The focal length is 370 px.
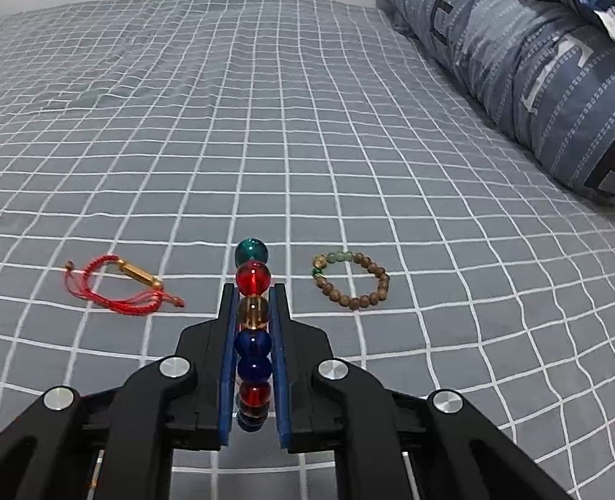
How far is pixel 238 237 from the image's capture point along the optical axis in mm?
319

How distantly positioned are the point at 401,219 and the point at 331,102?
29.5 centimetres

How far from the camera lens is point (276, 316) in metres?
0.104

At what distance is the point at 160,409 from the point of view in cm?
6.5

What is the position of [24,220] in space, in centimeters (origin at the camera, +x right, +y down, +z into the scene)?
(-27.8, -2.2, 29.0)

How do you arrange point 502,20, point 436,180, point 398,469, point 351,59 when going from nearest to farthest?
point 398,469 < point 436,180 < point 502,20 < point 351,59

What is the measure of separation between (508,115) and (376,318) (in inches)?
19.18

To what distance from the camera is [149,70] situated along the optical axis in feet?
1.936

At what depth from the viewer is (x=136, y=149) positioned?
40.4 centimetres

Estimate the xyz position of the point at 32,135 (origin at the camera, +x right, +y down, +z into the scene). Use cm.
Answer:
(-39.0, -15.5, 40.5)

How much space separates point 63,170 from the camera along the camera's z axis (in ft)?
1.171

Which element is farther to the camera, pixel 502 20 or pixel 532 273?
pixel 502 20

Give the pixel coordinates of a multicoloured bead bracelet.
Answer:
[252, 331]

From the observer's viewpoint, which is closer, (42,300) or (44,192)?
(42,300)

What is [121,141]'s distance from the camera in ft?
1.362

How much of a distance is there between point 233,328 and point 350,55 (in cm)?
78.6

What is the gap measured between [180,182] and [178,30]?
2.007 ft

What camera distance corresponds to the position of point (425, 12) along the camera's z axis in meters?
0.687
